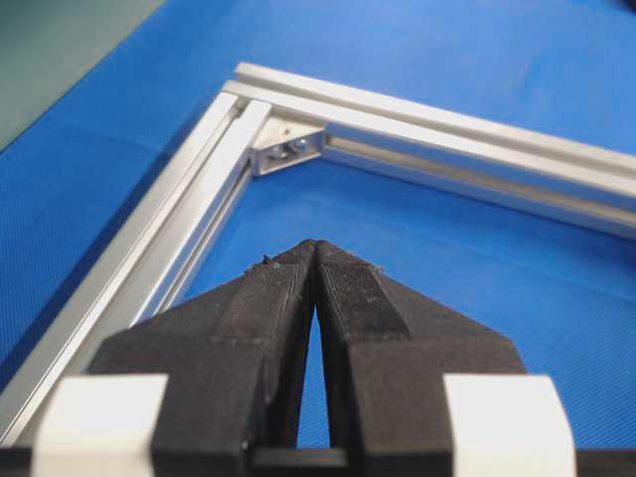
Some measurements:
Distance of the spot at pixel 256,199 from the lens?
12.3 inches.
Distance of the spot at pixel 25,427 from the lens?
7.9 inches.
Distance of the spot at pixel 489,54 from the lens?
16.2 inches.
Distance of the spot at pixel 143,340 from the lens?
3.2 inches.
Distance of the spot at pixel 294,264 from the lens?
5.0 inches.
Distance of the spot at pixel 553,254 from the lens?
11.8 inches.
How far is the spot at pixel 518,202 from where the picture was taken?
12.3 inches.
